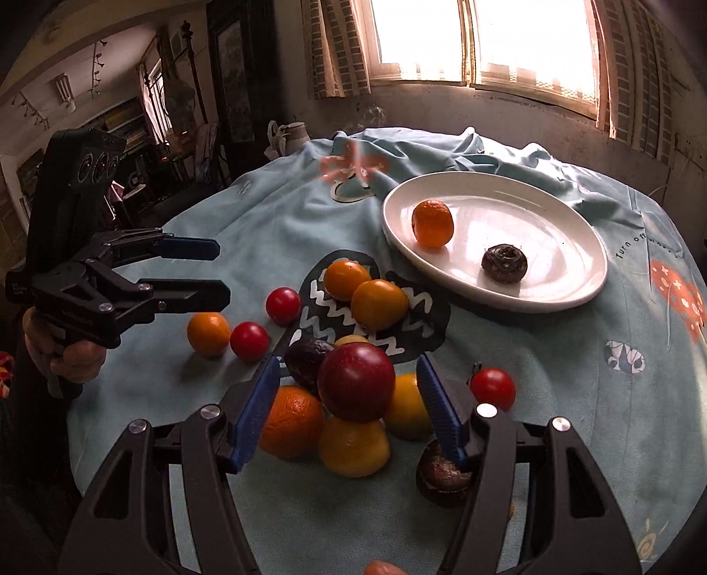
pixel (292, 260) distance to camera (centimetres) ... 29
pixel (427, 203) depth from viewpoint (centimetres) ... 24
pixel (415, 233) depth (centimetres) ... 25
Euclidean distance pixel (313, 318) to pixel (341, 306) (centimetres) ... 3
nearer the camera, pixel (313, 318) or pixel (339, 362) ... pixel (339, 362)
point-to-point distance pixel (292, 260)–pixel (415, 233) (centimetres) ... 13
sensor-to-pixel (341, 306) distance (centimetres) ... 23
